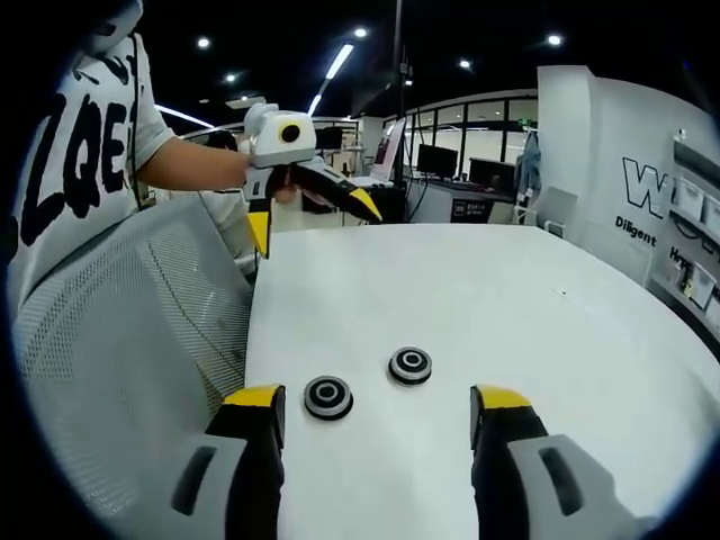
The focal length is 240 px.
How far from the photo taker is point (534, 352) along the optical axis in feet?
0.820

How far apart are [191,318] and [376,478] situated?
0.796 ft

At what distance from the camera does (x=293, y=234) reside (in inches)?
24.07

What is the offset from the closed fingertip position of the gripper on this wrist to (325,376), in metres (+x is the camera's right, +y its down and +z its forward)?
(-0.046, 0.032, 0.079)

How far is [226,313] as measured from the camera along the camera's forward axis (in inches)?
10.82

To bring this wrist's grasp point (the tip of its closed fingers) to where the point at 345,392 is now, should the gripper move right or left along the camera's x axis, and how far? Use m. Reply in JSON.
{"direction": "left", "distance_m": 0.026}

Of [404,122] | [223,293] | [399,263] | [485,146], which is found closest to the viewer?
[223,293]

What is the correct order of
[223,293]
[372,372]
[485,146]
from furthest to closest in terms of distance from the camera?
[485,146] → [223,293] → [372,372]

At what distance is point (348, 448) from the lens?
155mm

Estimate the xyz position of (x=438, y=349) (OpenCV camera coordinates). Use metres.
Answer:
(0.080, 0.088, 0.266)

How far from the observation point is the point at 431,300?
0.360 m

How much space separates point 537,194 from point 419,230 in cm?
201.1

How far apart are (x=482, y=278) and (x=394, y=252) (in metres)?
0.199

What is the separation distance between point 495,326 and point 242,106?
5101mm

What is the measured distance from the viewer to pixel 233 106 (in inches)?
121.02

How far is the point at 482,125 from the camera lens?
9.583 ft

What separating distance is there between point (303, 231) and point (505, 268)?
53.2 centimetres

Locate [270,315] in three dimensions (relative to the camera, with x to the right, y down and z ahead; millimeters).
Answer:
(-140, 56, 306)

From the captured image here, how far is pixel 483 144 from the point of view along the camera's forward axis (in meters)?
3.025

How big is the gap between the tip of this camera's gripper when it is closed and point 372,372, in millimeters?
114

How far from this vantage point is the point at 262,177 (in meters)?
0.236

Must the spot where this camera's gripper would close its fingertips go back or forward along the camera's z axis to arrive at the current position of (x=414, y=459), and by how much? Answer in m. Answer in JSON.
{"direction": "forward", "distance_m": 0.021}

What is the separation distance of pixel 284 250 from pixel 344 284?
208mm

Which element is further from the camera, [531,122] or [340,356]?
[531,122]

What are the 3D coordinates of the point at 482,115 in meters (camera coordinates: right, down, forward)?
(1.769, -2.554, 2.850)

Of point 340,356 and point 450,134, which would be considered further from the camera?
point 450,134
